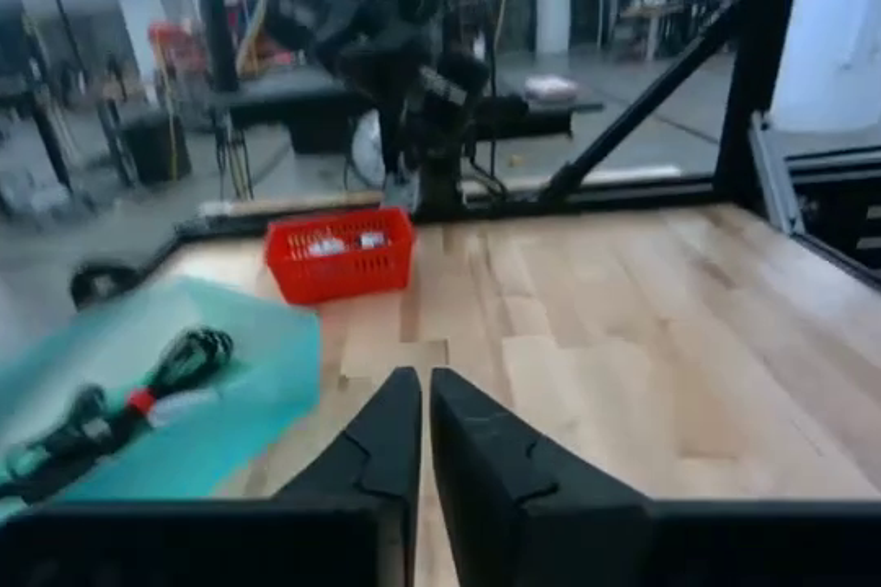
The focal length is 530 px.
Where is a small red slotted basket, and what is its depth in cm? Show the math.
Pixel: (338, 260)
Endpoints: (267, 267), (413, 242)
Span in the image = sqrt((413 - 267)**2 + (267 - 242)**2) = 148 px
Real span ~ 15.8 cm
Depth = focal length * real span / span in the image = 530 * 15.8 / 148 = 56.6 cm
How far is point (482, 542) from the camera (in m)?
0.070
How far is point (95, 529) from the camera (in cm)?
3.4
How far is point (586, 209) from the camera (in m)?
0.755
